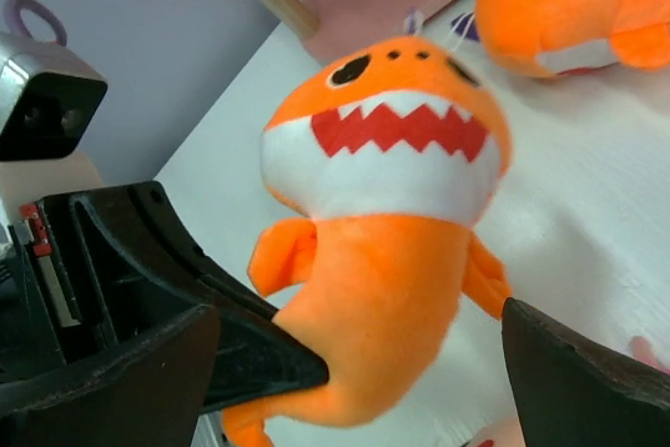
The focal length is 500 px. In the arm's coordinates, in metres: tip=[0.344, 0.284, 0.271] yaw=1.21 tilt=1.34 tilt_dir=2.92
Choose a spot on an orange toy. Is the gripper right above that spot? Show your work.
Orange toy: at (388, 149)
Where the gripper would land: (553, 400)
Offset right in the image: about 0.005 m, after correcting for the viewing angle (in raw pixels, the point is left of the landing spot)
Offset up in the image: about 0.066 m
Image right, in the arm's axes = (cos(yaw), sin(yaw)) = (cos(1.21), sin(1.21)) = (0.353, 0.936)
Image up, in the arm's axes = (-sin(yaw), cos(yaw)) = (-0.936, 0.353)
Move = offset right * image right + offset up * image up = 0.005 * (0.353, 0.936) + 0.066 * (-0.936, 0.353) = (-0.060, 0.028) m
Goal = tip + move = (0.344, 0.284) + (-0.060, 0.028) = (0.284, 0.312) m
Length of the move = sqrt((-0.060)^2 + 0.028^2) = 0.066 m
Lined up (within 0.02 m)? 0.066 >= 0.02, so no
